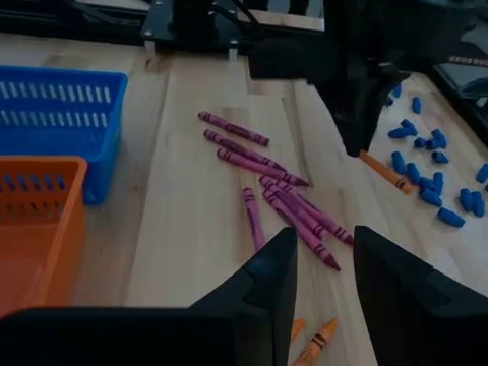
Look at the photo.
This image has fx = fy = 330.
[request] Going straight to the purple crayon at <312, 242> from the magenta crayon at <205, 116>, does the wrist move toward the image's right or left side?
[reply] right
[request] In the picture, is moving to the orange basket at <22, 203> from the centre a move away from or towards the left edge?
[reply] towards
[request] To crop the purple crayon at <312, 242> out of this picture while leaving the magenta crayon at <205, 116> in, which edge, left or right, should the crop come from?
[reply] right
